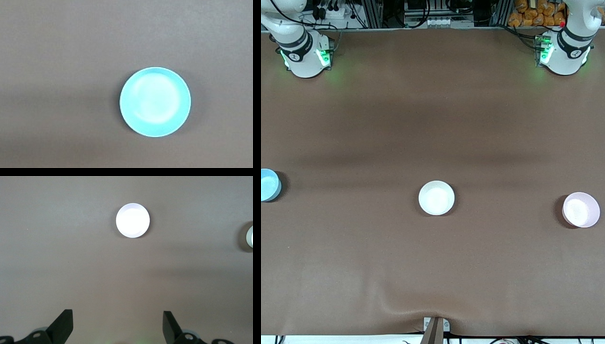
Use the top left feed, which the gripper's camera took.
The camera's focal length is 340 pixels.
For my lab report, what is the width of the blue bowl at <154, 102>? Use cm.
=> The span of the blue bowl at <154, 102> from edge to edge is 12.6 centimetres.
